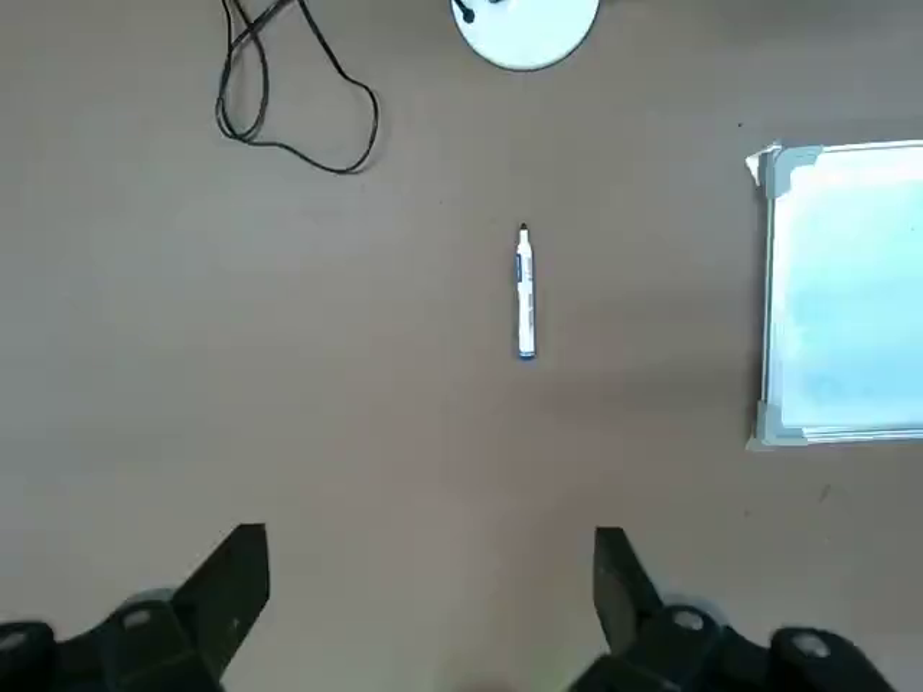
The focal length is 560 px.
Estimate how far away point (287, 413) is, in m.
0.61
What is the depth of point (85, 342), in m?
0.60
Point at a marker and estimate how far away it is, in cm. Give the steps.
Position in the image: (524, 251)
Edges: (524, 224), (527, 359)
Size in the image = √((527 - 524)² + (359 - 224)²) = 135 px
Actual size ≈ 13.7 cm
Depth = focal length · actual size / size in the image = 560 · 13.7 / 135 = 56.8 cm
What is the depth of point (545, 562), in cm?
61.9
